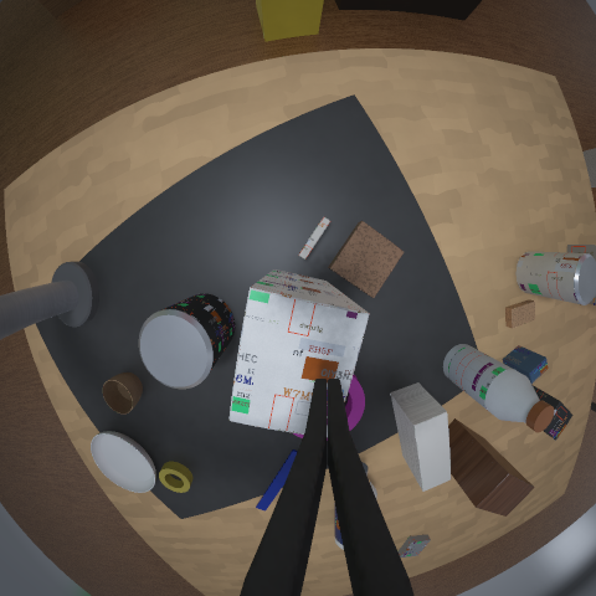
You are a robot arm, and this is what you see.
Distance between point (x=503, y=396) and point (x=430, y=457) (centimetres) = 11.9
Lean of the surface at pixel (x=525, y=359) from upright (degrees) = 0
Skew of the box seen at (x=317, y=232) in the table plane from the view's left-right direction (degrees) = 58
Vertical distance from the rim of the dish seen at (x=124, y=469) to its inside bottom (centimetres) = 1.9
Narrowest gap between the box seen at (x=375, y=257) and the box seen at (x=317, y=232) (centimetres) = 2.8
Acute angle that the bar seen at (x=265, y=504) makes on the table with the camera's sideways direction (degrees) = 63
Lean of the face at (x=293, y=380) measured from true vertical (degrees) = 90
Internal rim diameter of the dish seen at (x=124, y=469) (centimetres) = 12.1
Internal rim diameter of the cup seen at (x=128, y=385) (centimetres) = 4.8
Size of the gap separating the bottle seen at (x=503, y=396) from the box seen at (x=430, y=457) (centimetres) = 4.1
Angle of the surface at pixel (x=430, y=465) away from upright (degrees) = 90
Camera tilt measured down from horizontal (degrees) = 82
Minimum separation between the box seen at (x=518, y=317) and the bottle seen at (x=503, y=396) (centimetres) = 6.9
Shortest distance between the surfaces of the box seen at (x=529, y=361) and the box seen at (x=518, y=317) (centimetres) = 4.1
